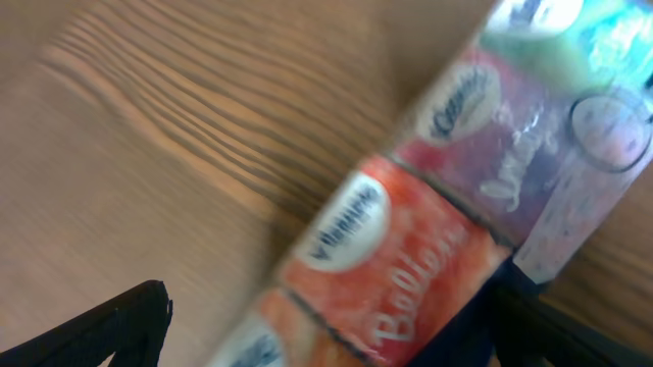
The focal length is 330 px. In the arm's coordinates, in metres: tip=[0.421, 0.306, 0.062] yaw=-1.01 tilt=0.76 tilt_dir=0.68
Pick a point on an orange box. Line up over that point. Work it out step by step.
Orange box: pixel (393, 261)
Spot straight below the gripper: (328, 300)
Gap right in the image ≈ 0.020 m
Gap up in the image ≈ 0.012 m
Image right, in the arm's axes = (cos(yaw), sin(yaw)) = (cos(-1.01), sin(-1.01)) = (0.532, -0.847)
Image up, in the arm's axes = (-sin(yaw), cos(yaw)) = (0.847, 0.532)
Move = gap right * image right + gap up * image up = 0.020 * (0.532, -0.847) + 0.012 * (0.847, 0.532) = (0.021, -0.011) m
New position = tip + move = (0.421, 0.306) + (0.021, -0.011) = (0.442, 0.295) m
Distance to move = sqrt(0.021^2 + (-0.011)^2) = 0.024 m
Lined up already (within 0.02 m)? 0.024 >= 0.02, so no
